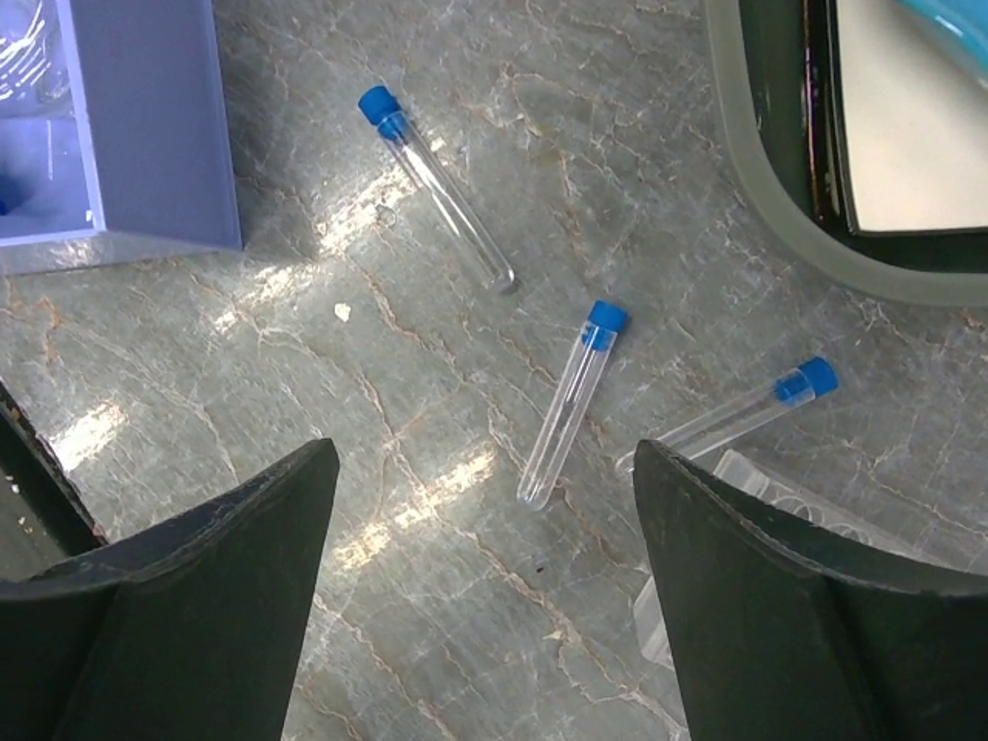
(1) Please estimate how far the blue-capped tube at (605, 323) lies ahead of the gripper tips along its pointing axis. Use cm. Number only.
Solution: 7.4
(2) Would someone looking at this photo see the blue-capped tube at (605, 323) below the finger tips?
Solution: no
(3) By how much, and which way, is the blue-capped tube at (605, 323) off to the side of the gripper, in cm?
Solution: 4.4 to the right
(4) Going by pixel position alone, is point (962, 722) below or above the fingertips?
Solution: below
